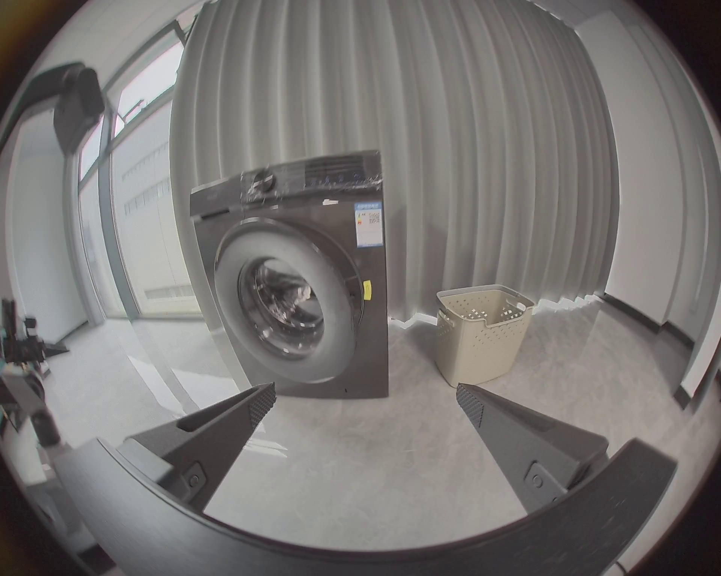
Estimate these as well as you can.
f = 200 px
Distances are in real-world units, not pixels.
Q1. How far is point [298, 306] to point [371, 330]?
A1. 25.6 centimeters

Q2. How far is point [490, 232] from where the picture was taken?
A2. 101.2 centimeters

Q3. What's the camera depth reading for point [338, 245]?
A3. 49.8 centimeters

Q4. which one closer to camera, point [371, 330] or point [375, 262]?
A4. point [375, 262]

